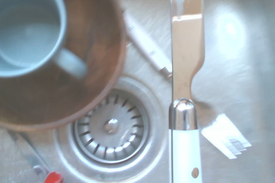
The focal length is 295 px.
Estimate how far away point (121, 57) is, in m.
0.273
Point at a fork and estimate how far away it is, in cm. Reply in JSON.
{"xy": [226, 136], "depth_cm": 31.9}
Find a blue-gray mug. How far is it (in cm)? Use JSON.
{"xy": [26, 42], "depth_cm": 30.3}
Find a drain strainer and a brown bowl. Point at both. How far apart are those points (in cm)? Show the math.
Drain strainer: pixel (111, 127), depth ~ 32.0 cm
Brown bowl: pixel (95, 22), depth ~ 31.6 cm
Gap across the image ~ 11.5 cm
Depth gap = 32.0 - 31.6 = 0.4 cm
Total distance = sqrt(gap across the image**2 + depth gap**2) = sqrt(11.5**2 + 0.4**2) = 11.5 cm
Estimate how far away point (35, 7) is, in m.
0.304
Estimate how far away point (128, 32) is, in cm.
32.1
